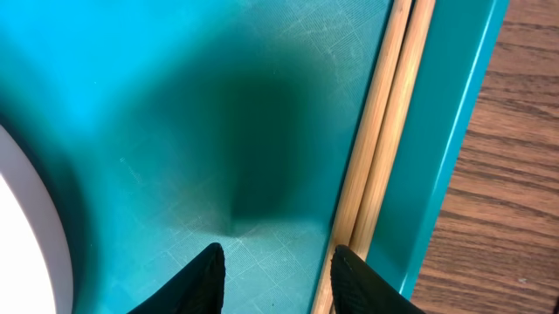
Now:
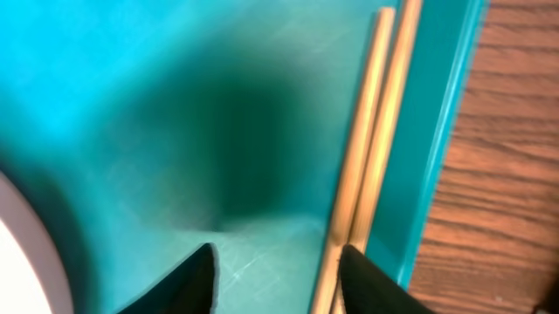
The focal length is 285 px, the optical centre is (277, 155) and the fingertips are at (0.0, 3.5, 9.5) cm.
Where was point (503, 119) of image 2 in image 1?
[539, 78]
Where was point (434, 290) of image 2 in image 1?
[451, 268]
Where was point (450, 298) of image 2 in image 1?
[468, 278]
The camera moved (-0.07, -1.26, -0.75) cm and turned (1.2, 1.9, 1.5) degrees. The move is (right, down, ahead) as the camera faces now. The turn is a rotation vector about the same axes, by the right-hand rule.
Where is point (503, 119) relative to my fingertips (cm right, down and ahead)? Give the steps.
In image 1: (539, 78)
Lens distortion: small
Corrected for the turn = (539, 78) rotated by (-1.2, -1.9, -1.5) degrees = (519, 80)
Parallax in y = 80 − 119 = -39 px
Pixels from centre = 80 − 155 = -75 px
Depth = (focal length × move down − pixels from centre × move ahead) / parallax = (285 × (-1.26) − (-75) × (-0.75)) / (-39) = (-359.1 − 56.25) / (-39) = -415.35 / (-39) = 10.7 cm
Right of the camera ≈ 8.7 cm
Down from the camera ≈ -1.4 cm
From the fingertips = (right, down, depth) − fingertips = (8.7, -1.4, 10.7) − (0.0, 3.5, 9.5) = (8.7, -4.9, 1.2) cm
If I closed now, would that point be between the fingertips? no
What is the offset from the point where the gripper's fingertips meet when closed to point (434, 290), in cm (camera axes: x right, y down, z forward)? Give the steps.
In image 1: (451, 268)
Lens distortion: small
Corrected for the turn = (451, 268) rotated by (-1.2, -1.9, -1.5) degrees = (443, 268)
Parallax in y = 268 − 290 = -22 px
Pixels from centre = 268 − 155 = 113 px
Depth = (focal length × move down − pixels from centre × move ahead) / parallax = (285 × (-1.26) − 113 × (-0.75)) / (-22) = (-359.1 − (-84.75)) / (-22) = -274.35 / (-22) = 12.5 cm
Right of the camera = (x − centre x) × depth / focal length = (434 − 277) × 12.5 / 285 = 6.9 cm
Down from the camera = (y − centre y) × depth / focal length = (290 − 155) × 12.5 / 285 = 5.9 cm
From the fingertips = (right, down, depth) − fingertips = (6.9, 5.9, 12.5) − (0.0, 3.5, 9.5) = (6.9, 2.4, 3.0) cm
If I closed now, would that point be between the fingertips? no
